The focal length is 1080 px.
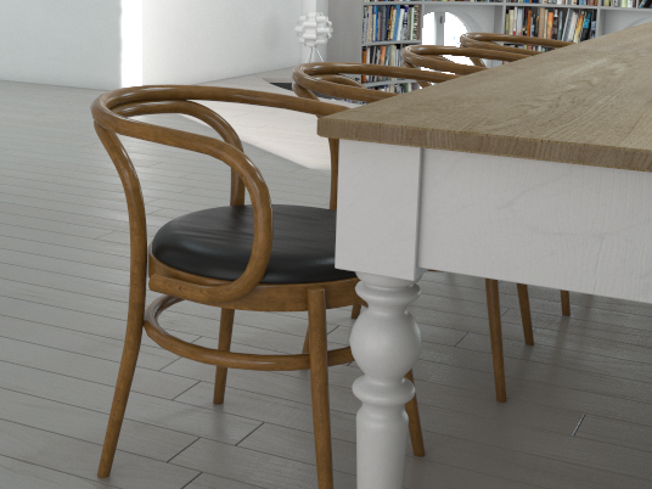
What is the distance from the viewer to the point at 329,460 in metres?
1.89

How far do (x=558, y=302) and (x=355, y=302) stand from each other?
1.52 meters

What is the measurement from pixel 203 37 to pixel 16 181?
3.86 meters

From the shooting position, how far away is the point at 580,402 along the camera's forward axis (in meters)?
2.56

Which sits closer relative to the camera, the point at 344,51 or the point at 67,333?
the point at 67,333

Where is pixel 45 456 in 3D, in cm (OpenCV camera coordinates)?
(-56, 42, 220)

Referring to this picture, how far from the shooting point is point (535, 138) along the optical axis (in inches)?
50.5

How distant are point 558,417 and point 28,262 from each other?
1.83 metres

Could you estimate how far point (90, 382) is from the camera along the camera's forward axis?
8.42 ft

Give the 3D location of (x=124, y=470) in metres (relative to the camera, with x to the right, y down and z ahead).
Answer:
(-0.40, 0.44, 2.15)

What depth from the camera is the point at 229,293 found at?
1.83 m

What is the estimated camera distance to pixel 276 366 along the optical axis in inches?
74.2

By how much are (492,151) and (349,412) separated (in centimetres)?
126

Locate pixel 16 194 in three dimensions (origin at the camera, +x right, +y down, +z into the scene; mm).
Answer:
(-1276, -208, 4424)

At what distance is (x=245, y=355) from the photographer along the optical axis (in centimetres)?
189

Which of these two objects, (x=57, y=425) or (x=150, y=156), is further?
(x=150, y=156)

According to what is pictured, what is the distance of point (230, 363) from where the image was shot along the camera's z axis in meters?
1.89

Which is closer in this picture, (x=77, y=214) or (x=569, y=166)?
(x=569, y=166)

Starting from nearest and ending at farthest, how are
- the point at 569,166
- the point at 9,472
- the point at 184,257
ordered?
the point at 569,166
the point at 184,257
the point at 9,472

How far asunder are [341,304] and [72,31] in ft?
20.8

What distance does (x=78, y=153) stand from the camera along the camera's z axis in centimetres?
531

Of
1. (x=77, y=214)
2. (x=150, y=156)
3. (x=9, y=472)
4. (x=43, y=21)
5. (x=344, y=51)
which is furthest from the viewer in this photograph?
(x=344, y=51)

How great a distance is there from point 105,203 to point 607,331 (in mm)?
2134
